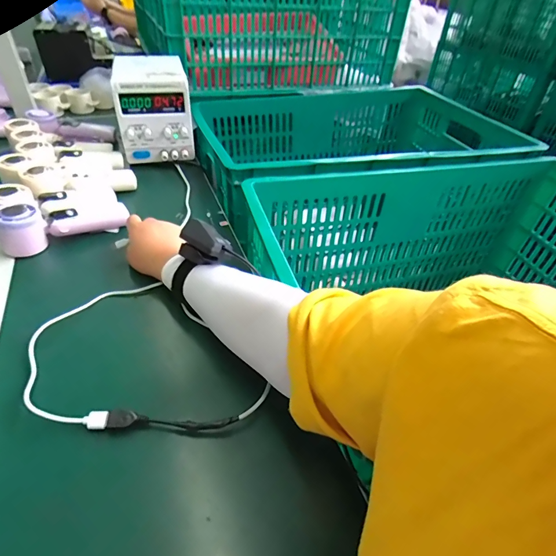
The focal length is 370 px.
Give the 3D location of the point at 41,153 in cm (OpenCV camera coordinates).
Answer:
(-40.6, -21.4, 63.8)

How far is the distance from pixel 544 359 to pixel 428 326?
4.8 cm

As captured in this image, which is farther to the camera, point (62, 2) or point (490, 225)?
point (62, 2)

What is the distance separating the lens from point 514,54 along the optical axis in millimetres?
1740

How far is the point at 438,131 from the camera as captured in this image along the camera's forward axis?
1.03m

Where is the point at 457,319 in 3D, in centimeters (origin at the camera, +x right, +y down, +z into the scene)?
(8.6, 2.0, 17.9)

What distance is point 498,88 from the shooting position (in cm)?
186.9

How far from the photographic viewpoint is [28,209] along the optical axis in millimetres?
499

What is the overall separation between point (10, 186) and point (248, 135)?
0.64 metres

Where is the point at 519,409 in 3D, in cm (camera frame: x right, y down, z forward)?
(9.8, 5.3, 15.2)

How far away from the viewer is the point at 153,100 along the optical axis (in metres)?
0.65

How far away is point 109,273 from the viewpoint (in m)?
0.50

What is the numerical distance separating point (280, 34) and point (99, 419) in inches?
38.14

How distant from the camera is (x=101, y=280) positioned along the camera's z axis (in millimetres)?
491

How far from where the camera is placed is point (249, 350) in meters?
0.34

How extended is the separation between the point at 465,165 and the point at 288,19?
1.939 ft

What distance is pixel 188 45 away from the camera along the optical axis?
877mm

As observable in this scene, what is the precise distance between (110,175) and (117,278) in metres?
0.23

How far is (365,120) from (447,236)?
49.3 cm

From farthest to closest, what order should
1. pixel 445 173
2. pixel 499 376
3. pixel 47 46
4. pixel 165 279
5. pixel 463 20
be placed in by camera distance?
pixel 463 20 > pixel 47 46 > pixel 445 173 > pixel 165 279 > pixel 499 376

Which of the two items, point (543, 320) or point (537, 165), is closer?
point (543, 320)

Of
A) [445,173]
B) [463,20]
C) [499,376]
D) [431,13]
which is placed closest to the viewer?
[499,376]

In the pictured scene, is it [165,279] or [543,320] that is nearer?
[543,320]
